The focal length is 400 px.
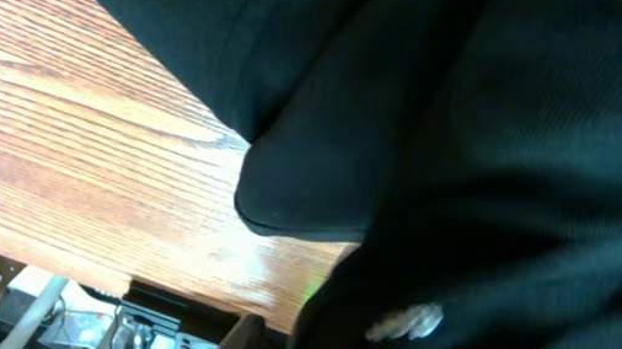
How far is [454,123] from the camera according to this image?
9.9 centimetres

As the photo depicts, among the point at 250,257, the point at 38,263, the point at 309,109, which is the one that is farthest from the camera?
the point at 38,263

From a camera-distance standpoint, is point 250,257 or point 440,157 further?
point 250,257

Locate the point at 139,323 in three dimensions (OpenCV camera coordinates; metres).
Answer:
(-0.149, 0.129, 0.335)

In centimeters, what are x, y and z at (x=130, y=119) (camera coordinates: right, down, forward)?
(-8.6, -2.6, 19.0)

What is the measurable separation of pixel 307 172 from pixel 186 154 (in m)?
0.102

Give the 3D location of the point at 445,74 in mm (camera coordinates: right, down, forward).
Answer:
(33, -24, 99)

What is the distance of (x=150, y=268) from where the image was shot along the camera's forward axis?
309mm

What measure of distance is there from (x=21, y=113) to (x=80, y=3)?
9.3 cm

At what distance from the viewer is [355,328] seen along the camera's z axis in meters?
0.082

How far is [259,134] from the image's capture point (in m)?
0.126

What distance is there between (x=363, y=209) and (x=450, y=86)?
0.140 feet

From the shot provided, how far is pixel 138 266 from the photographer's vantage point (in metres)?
0.310

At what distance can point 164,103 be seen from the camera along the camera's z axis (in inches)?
6.98

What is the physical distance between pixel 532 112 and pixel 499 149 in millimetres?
11

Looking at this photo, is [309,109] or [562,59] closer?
[562,59]

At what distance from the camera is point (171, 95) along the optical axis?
0.567ft

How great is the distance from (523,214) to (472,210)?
0.014 m

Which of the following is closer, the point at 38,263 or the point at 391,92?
the point at 391,92

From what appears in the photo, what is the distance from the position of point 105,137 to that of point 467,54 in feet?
0.589

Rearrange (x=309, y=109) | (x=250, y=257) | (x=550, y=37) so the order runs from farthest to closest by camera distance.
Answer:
(x=250, y=257) → (x=309, y=109) → (x=550, y=37)

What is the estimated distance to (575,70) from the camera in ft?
0.288

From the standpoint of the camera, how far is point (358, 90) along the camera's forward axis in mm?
104
